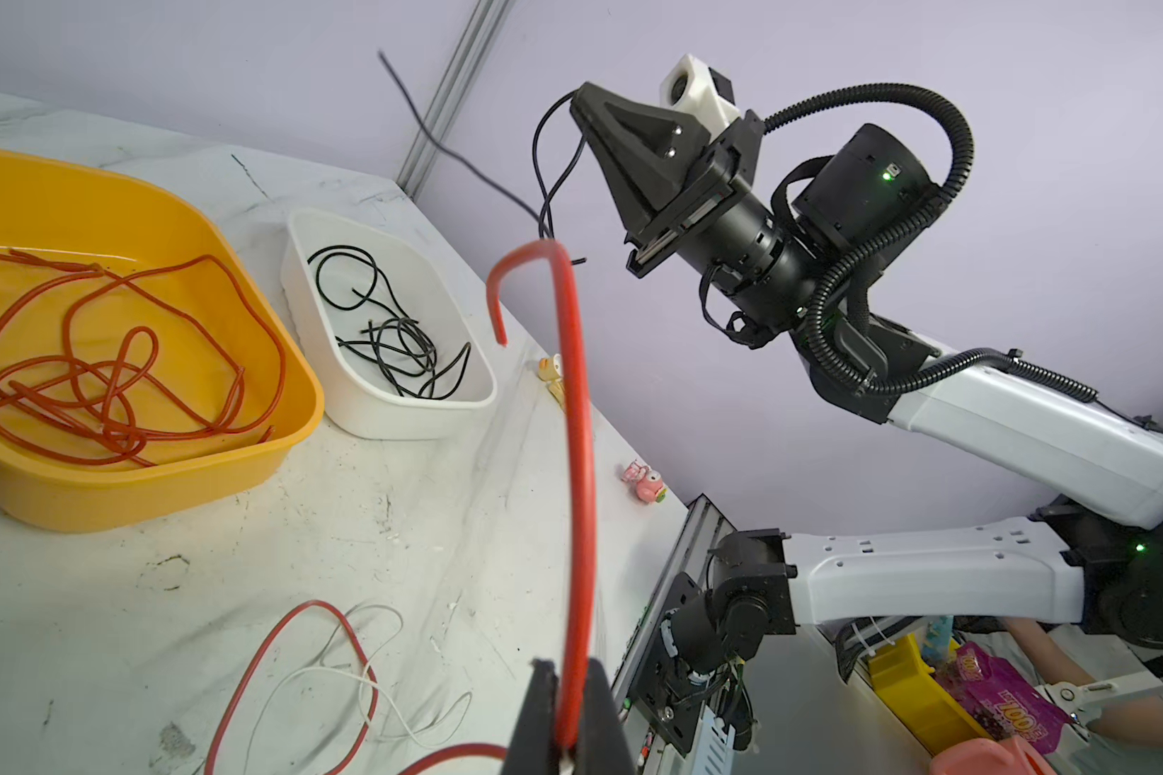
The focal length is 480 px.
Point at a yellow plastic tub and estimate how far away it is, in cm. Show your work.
Position in the image: (910, 694)
Opposite edges: (901, 720), (943, 688)
Apparent size = sqrt((943 - 901)^2 + (720 - 688)^2) = 53 px
Physical size: about 7.6 cm
Depth = focal length * physical size / apparent size = 480 * 7.6 / 53 = 68.8 cm
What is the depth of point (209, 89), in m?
0.546
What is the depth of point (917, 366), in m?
0.311
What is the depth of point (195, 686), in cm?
24.9
